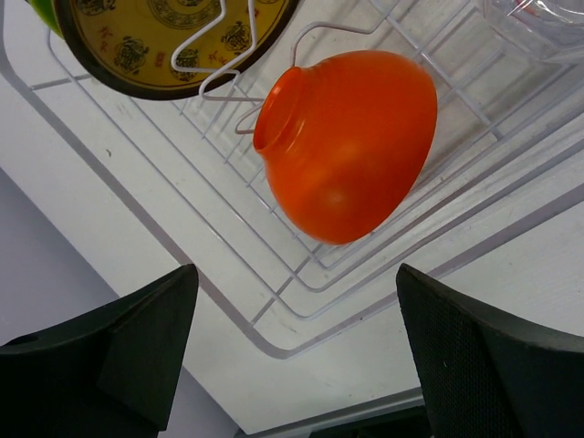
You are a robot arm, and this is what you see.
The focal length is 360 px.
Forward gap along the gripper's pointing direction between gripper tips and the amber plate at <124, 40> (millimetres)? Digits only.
135
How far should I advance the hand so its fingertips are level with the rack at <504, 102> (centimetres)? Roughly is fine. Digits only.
12
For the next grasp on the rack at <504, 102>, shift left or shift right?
right
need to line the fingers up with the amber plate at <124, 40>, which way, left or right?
left
